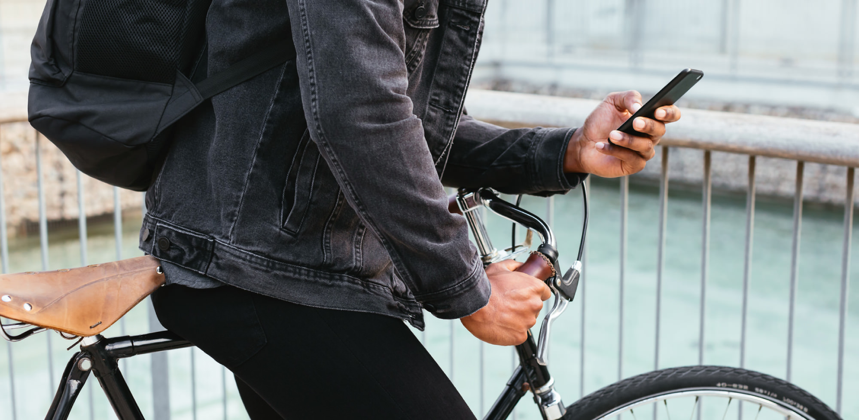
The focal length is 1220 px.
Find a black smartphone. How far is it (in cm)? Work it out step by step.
Position in the image: (663, 98)
Edges: (609, 142), (699, 70)
Size in pixels = sqrt((699 - 609)**2 + (142 - 70)**2) = 115 px
Real size ~ 12.0 cm
Distance from the camera = focal length * real size / size in pixels = 1220 * 12.0 / 115 = 127.3 cm
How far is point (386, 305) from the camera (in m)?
1.296
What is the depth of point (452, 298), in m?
1.208
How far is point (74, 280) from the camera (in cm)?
127.3
